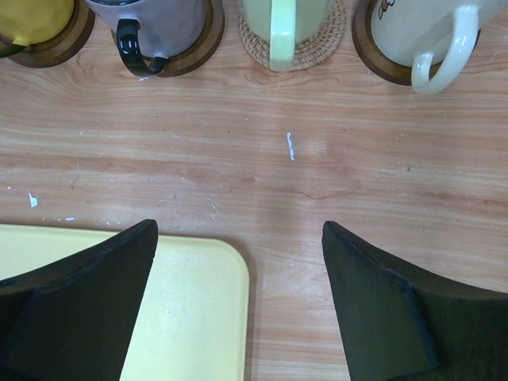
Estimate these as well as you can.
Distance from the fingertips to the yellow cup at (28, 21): 27.4 cm.
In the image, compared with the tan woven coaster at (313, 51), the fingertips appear lower.
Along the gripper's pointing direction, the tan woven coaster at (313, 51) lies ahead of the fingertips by 19.8 cm.
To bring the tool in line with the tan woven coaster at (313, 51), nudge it right.
